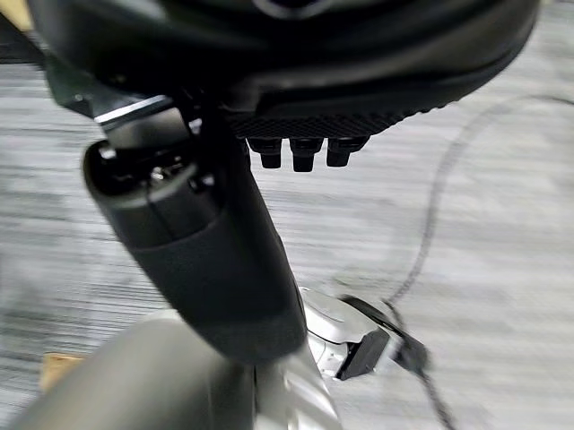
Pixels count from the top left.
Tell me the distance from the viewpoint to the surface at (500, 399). ~63 cm
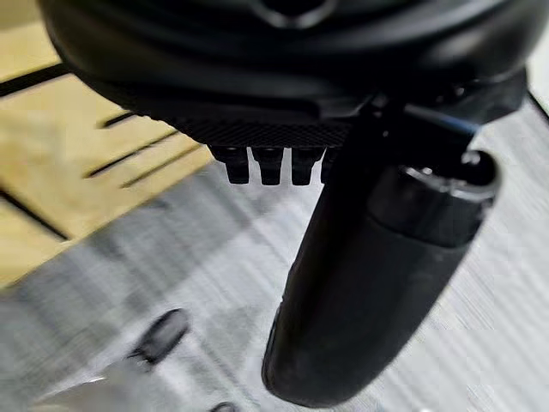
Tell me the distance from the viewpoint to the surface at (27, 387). ~49 cm
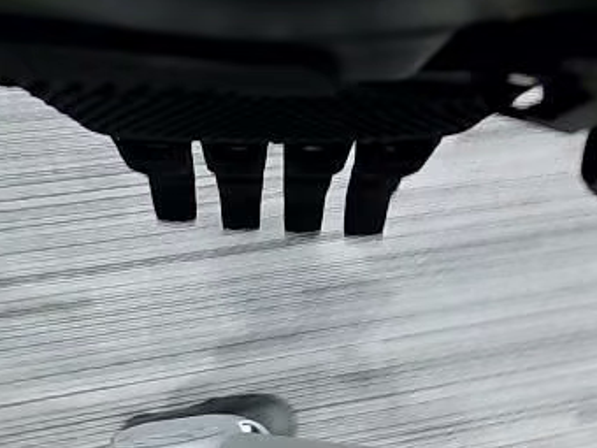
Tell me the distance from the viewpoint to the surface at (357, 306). ~62 cm
